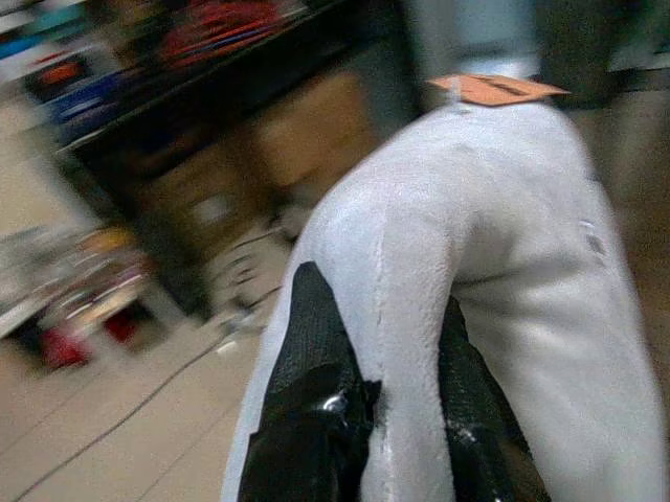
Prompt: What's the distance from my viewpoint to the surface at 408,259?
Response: Approximately 2.5 inches

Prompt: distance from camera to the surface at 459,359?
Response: Approximately 2.4 inches

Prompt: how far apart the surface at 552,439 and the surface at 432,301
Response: Approximately 2.6 inches

